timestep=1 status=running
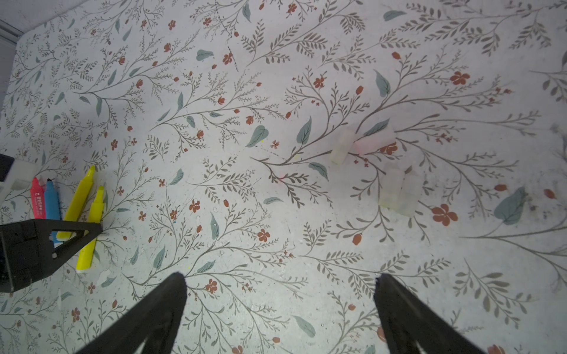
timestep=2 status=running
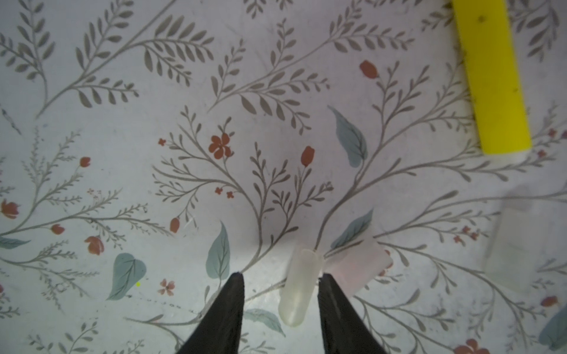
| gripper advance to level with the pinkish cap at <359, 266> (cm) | 1.5 |
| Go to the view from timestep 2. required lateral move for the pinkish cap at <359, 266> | right |
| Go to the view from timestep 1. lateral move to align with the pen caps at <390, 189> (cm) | right: 10.8 |
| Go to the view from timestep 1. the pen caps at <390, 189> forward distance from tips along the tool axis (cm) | 10.3 |
